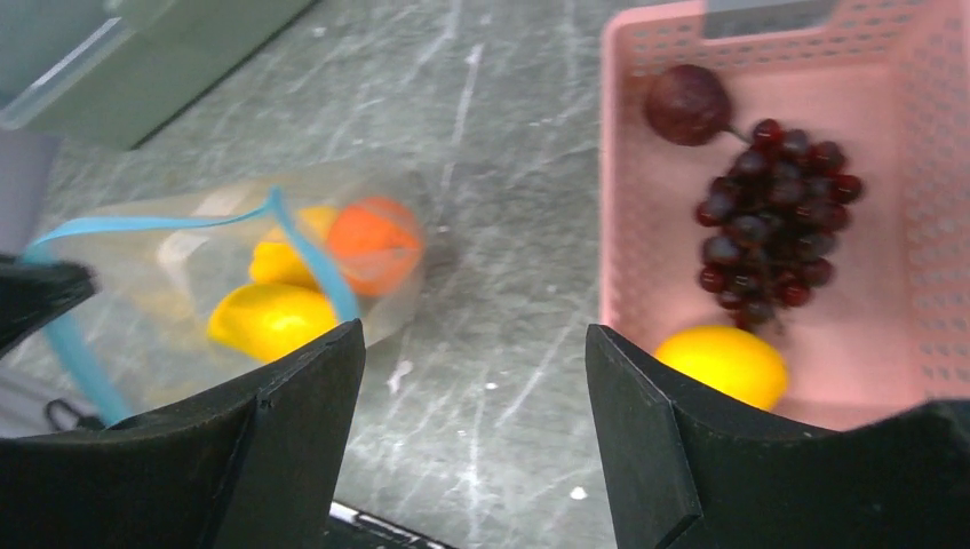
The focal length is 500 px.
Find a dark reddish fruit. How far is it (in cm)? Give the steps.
Pixel: (689, 111)
Endpoints: (662, 72), (711, 138)
Span in the image = sqrt((711 - 662)^2 + (138 - 72)^2) = 82 px
Actual span: about 6.0 cm
Depth = focal length * actual span / span in the image = 500 * 6.0 / 82 = 36.6 cm
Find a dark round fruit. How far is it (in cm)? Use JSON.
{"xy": [712, 279], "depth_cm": 34.9}
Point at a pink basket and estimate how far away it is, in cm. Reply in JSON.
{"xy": [857, 79], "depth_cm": 36.6}
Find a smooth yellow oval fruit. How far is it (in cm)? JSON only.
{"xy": [722, 355], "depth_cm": 31.5}
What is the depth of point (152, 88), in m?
0.49
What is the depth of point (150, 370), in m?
0.51
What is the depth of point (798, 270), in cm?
32.2
